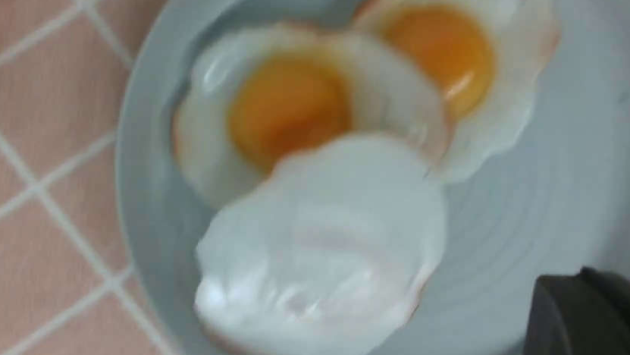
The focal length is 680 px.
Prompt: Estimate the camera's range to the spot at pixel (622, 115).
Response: Approximately 0.251 metres.

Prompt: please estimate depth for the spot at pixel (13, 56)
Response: Approximately 0.227 metres.

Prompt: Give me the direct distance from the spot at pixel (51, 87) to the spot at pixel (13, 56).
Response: Approximately 0.016 metres.

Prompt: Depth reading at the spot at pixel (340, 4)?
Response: Approximately 0.228 metres.

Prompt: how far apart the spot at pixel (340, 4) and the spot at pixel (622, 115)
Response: Approximately 0.112 metres.

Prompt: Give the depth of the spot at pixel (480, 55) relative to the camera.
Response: Approximately 0.215 metres.

